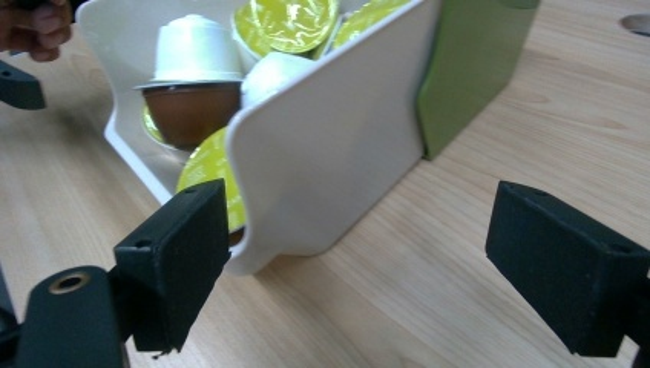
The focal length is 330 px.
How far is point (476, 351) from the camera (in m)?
0.15
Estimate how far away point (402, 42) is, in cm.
13.1
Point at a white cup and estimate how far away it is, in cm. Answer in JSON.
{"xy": [196, 52], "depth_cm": 16.6}
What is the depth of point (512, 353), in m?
0.15
